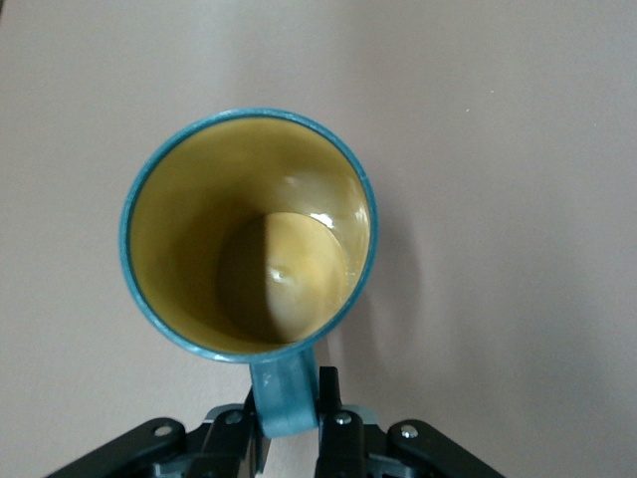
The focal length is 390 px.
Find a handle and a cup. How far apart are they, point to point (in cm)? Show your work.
Handle: at (284, 382), depth ≈ 13.2 cm
Cup: at (249, 228), depth ≈ 19.7 cm
Offset across the image ≈ 6.0 cm
Depth offset = 19.7 - 13.2 = 6.5 cm
Total distance = sqrt(offset across the image^2 + depth offset^2) = sqrt(6.0^2 + 6.5^2) = 8.8 cm
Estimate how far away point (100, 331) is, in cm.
21.9
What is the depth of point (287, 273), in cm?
19.3
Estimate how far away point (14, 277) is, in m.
0.233
